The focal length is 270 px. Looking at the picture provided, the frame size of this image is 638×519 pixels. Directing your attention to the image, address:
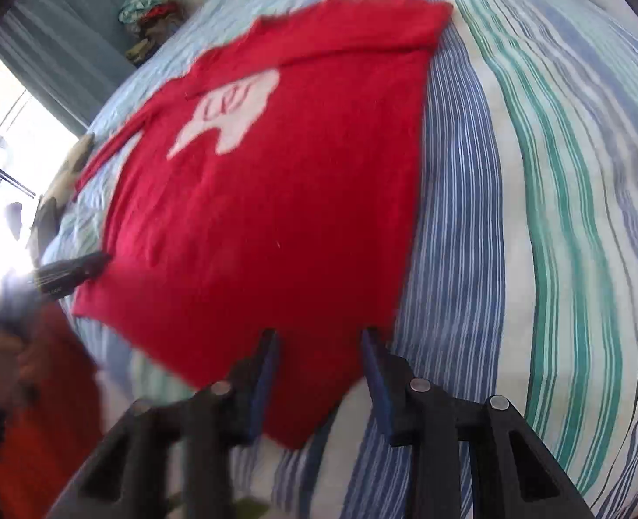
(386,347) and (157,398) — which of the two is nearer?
(386,347)

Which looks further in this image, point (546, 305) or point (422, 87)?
point (422, 87)

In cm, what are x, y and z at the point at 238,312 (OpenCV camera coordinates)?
(-3.9, 2.6, 12.7)

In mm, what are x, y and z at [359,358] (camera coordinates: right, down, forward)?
(16, 39, 102)

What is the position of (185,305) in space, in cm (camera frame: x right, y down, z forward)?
(-7.5, 2.5, 13.9)

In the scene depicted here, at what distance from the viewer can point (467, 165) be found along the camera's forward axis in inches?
4.61

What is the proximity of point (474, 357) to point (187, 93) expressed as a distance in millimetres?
405

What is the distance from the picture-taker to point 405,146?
131 millimetres

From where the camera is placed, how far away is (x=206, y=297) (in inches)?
5.34

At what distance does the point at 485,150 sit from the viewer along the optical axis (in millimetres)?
116

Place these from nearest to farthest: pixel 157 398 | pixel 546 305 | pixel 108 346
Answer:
pixel 546 305 < pixel 157 398 < pixel 108 346

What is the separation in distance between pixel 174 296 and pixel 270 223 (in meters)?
0.07

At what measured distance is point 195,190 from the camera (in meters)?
0.18

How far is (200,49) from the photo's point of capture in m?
0.41

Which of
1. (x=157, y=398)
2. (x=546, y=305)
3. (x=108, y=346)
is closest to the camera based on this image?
(x=546, y=305)

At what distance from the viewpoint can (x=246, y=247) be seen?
138 millimetres

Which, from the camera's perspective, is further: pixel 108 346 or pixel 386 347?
pixel 108 346

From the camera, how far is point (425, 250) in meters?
0.11

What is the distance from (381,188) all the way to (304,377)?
0.09 metres

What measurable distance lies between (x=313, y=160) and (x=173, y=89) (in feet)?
1.22

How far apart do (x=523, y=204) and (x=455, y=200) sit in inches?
1.40

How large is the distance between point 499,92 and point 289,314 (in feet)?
0.63

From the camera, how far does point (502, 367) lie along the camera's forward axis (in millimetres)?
79
